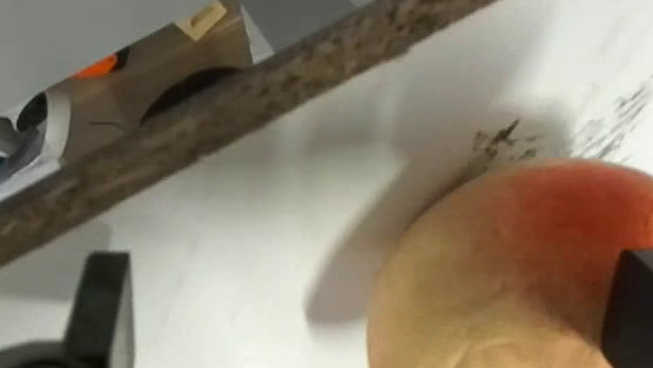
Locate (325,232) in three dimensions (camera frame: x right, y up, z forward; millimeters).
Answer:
(0, -10, 184)

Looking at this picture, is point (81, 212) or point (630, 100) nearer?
point (81, 212)

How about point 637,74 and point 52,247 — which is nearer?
point 52,247

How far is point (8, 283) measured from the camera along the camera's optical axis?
141mm

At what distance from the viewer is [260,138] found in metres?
0.147

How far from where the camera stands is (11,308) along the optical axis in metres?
0.146

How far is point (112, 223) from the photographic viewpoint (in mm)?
143

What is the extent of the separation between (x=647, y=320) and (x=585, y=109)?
67 mm

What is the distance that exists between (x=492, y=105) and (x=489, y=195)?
18mm

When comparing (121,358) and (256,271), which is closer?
(121,358)

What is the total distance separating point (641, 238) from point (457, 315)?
0.036 meters

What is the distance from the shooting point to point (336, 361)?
243 mm

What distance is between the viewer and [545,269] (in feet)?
0.543

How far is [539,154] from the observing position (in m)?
0.210

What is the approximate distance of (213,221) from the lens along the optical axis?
15.9cm

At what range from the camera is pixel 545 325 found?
16.4cm

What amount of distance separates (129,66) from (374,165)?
87.6cm

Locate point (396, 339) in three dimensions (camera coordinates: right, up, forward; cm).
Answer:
(1.4, -3.2, 17.7)

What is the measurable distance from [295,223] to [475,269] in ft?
0.118

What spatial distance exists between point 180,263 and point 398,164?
0.049m

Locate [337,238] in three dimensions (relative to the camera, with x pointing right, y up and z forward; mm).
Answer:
(2, -12, 188)
